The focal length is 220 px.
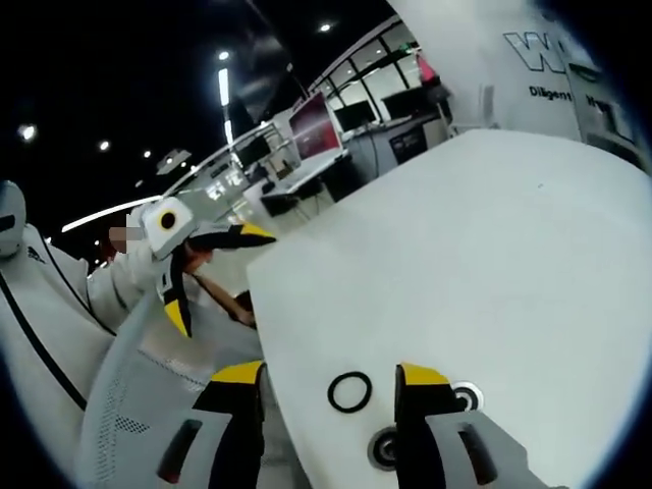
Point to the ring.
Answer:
(348, 391)

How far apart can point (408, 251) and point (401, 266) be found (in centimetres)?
3.5

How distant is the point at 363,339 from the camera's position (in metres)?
0.234

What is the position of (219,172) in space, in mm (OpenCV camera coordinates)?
(-2895, -2329, 4853)

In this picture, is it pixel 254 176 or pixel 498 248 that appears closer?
pixel 498 248

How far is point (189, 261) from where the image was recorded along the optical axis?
11.18 inches

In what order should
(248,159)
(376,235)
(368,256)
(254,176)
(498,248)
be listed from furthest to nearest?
1. (254,176)
2. (248,159)
3. (376,235)
4. (368,256)
5. (498,248)

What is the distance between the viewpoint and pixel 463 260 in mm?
248

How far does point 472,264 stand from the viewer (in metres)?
0.235

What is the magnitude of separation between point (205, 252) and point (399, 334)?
0.965ft

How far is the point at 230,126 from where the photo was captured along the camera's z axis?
12.992 feet

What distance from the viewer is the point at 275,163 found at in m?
4.394

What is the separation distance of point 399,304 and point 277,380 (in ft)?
0.593

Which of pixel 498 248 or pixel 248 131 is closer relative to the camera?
pixel 498 248

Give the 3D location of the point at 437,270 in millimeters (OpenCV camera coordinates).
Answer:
(144, 14, 258)

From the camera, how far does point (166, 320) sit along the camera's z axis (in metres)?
0.219

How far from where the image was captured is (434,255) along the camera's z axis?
11.10 inches

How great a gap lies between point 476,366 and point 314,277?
0.952ft
